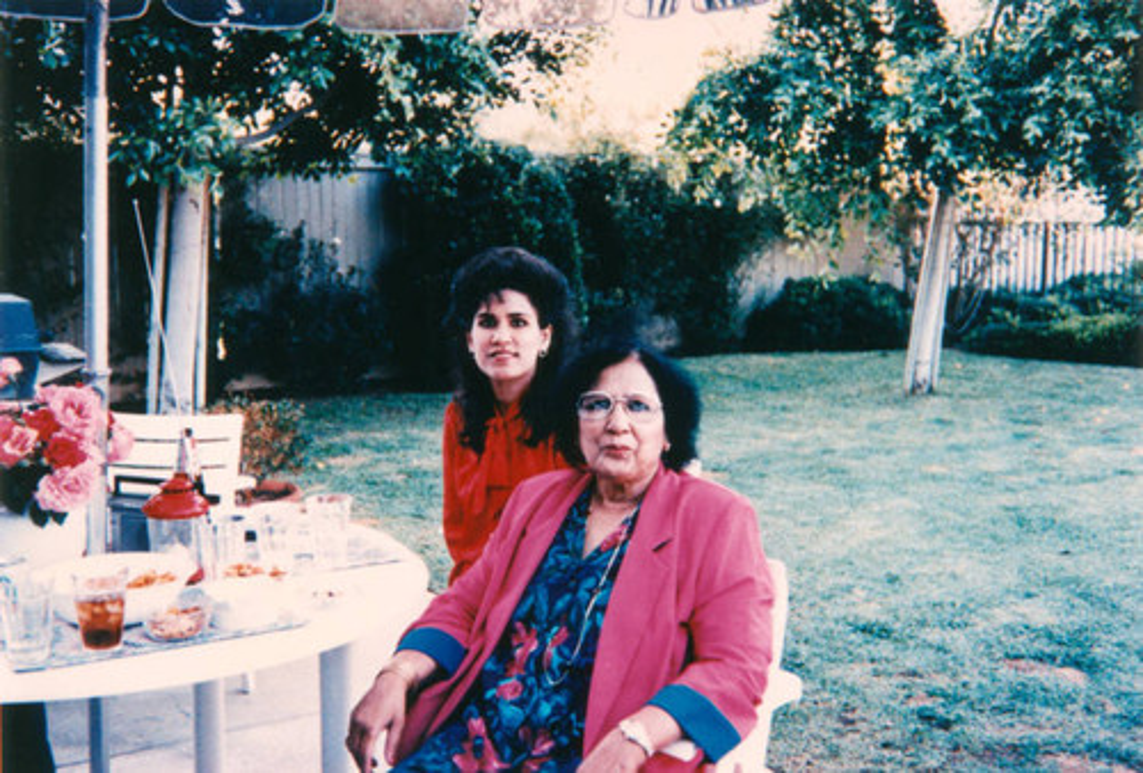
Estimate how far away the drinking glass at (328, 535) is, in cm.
227.9
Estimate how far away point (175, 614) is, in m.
1.92
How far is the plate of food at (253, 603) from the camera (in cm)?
200.2
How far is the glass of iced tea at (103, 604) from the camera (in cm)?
183.5
